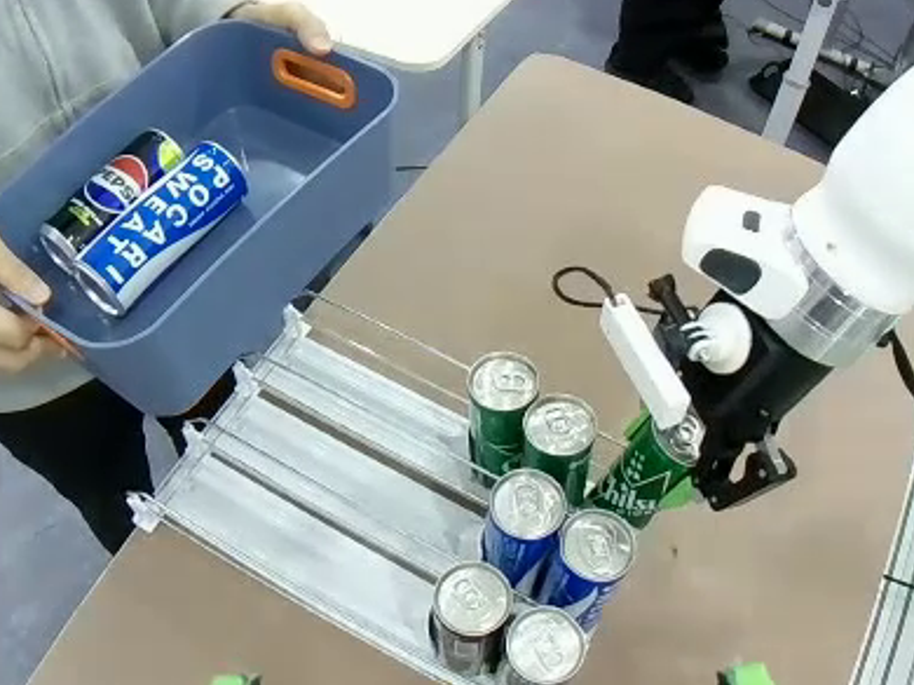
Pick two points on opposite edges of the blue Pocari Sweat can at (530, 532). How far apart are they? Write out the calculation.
Actual size: about 4.8 cm
Edge pixels: (486, 518), (555, 540)
Apparent size = sqrt((555 - 486)^2 + (540 - 518)^2) = 72 px
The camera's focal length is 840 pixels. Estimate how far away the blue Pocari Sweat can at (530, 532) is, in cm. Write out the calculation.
Distance = focal length * actual size / apparent size = 840 * 4.8 / 72 = 56.0 cm
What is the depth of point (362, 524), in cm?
68.8
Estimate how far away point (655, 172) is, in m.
0.935
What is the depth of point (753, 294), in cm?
43.1
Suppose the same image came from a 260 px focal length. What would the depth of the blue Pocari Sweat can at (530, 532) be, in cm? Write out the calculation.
Distance = focal length * actual size / apparent size = 260 * 4.8 / 72 = 17.3 cm
